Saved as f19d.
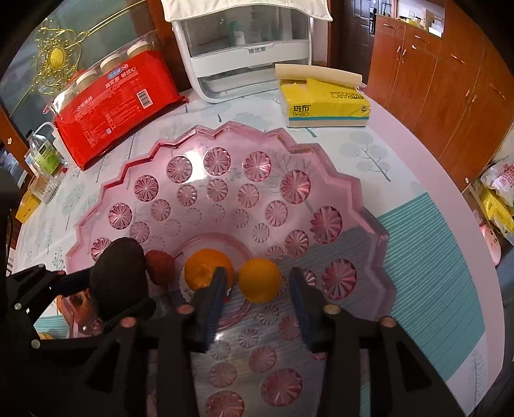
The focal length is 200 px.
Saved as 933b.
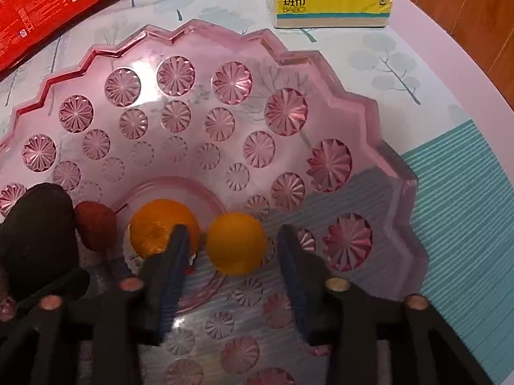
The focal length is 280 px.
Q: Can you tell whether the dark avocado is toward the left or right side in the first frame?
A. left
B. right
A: A.
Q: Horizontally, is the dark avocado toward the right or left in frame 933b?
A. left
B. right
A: A.
